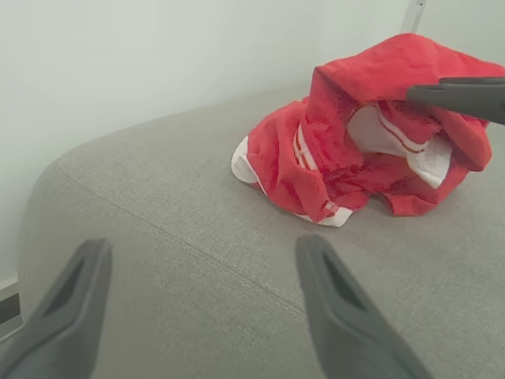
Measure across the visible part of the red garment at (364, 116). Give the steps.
Actual size ≈ 17.1 cm
Edge pixels: (317, 67), (443, 198)
Size in the image = √((443 − 317)² + (198 − 67)²) = 182 px
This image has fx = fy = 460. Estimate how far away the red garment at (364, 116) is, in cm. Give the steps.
Distance = focal length × actual size ÷ size in the image = 460 × 17.1 ÷ 182 = 43.2 cm
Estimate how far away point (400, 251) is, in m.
0.401
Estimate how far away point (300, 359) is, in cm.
34.7
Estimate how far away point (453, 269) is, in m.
0.388
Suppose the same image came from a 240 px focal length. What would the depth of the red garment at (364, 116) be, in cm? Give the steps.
Distance = focal length × actual size ÷ size in the image = 240 × 17.1 ÷ 182 = 22.5 cm
